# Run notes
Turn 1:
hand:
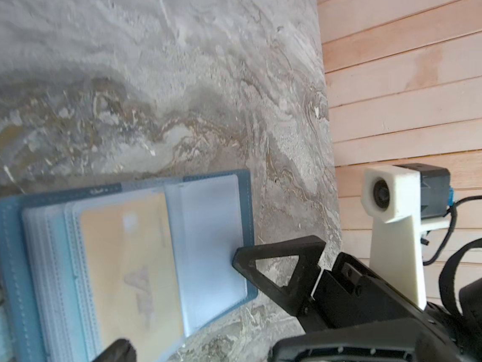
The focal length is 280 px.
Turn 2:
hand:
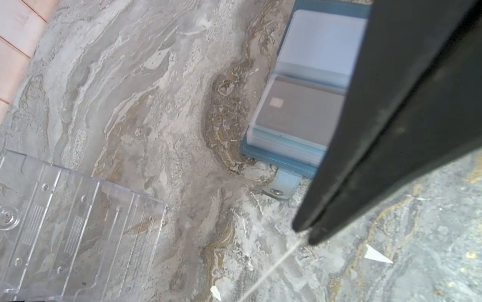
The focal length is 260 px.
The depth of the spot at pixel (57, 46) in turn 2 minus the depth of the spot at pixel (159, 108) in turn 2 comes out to 70 millimeters.
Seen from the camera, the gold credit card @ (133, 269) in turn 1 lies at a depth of 159 millimeters.
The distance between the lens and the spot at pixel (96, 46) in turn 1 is 170 millimeters.
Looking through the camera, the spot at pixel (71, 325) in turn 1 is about 133 millimeters away.
